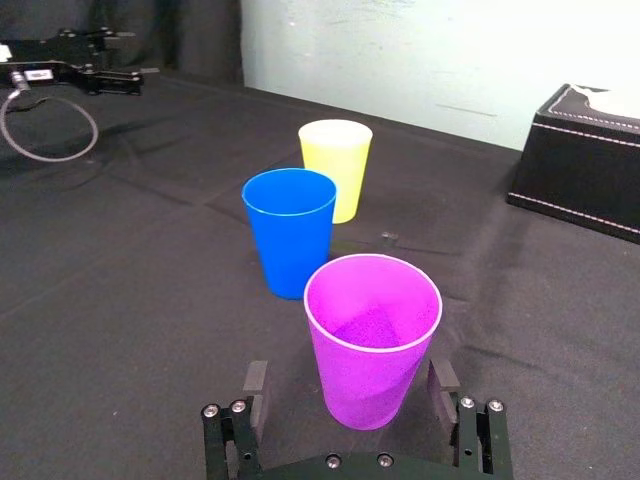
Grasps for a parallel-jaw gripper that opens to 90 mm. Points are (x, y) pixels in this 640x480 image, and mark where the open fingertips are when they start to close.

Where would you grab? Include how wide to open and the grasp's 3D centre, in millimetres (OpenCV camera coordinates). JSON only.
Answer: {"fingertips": [[285, 325], [453, 349]], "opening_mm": 85, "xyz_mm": [22, 46, 199]}

